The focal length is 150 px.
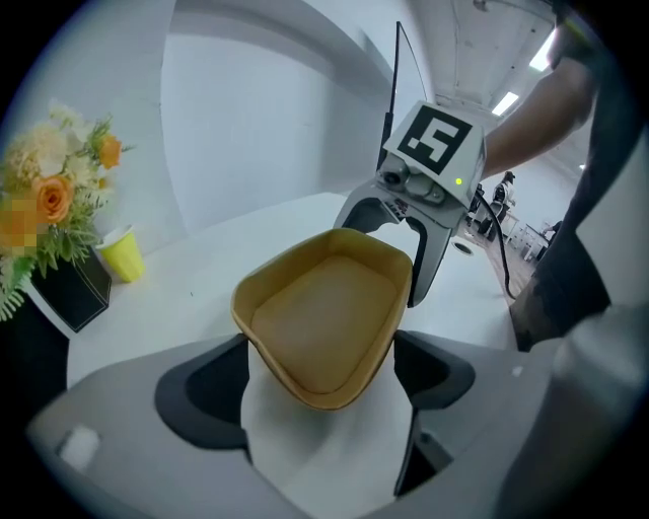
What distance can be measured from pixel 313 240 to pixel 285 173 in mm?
629

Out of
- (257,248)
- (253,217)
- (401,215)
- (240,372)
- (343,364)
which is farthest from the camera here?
(253,217)

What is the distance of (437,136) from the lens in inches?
3.67

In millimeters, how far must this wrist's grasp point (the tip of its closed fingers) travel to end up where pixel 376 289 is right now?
55

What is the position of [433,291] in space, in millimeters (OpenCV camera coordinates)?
(170, 50, 206)

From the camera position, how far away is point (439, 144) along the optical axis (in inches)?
3.70

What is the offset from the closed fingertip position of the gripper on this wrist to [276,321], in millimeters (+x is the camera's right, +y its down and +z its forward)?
(-45, -5, 1)

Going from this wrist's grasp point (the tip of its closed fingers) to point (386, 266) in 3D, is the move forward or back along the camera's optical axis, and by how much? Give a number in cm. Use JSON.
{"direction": "forward", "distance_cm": 3.2}

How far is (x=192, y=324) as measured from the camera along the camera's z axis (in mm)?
130

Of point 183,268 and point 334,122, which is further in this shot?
point 334,122

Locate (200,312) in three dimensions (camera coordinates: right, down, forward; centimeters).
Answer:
(-14.4, 6.2, 14.4)

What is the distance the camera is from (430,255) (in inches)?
5.31

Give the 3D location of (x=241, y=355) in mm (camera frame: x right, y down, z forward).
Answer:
(-41, 48, 64)

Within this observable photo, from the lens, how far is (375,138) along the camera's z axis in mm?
1088

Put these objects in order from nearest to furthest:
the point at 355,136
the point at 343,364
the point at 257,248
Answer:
the point at 343,364 < the point at 257,248 < the point at 355,136

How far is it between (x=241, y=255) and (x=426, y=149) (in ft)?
0.901

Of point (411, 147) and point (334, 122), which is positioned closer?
point (411, 147)

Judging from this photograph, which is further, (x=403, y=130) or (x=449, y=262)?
(x=449, y=262)

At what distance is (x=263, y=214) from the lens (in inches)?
14.92

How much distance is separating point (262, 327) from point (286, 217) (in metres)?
0.313

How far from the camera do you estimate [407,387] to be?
6.1 centimetres

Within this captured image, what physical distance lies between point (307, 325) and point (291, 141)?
730 mm

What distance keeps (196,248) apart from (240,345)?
0.264m

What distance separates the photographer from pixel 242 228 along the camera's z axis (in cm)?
30.8

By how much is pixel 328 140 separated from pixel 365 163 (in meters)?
0.566

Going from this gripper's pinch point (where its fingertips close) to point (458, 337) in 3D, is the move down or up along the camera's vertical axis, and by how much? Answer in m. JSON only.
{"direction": "down", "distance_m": 0.048}

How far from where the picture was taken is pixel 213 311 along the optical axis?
15.0 cm
